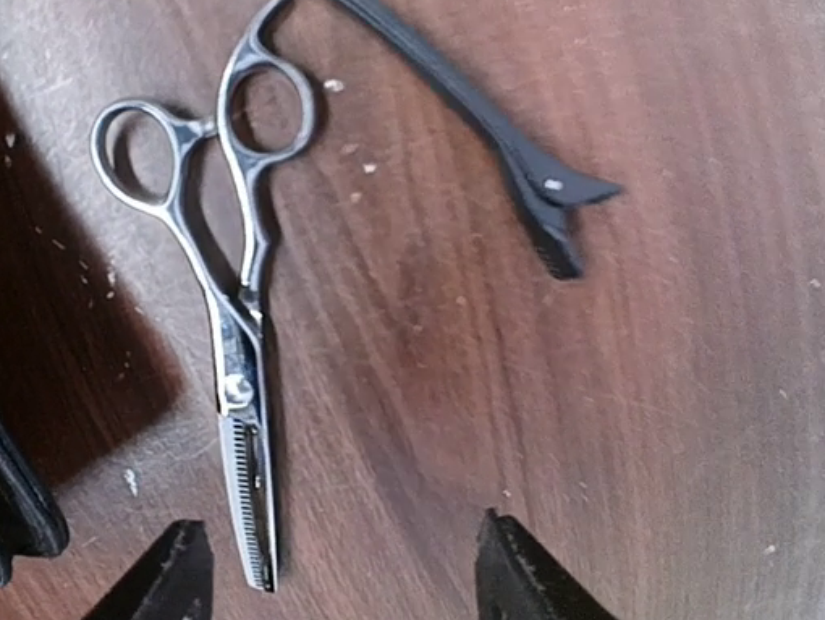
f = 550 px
Operator: How much approach distance remains between the fingertips and the thin black clip at [440, 81]?
Robot: Approx. 6.7 cm.
Operator: Say whether the arm needs to shift left or right to align with the thin black clip at [440, 81].
Robot: Right!
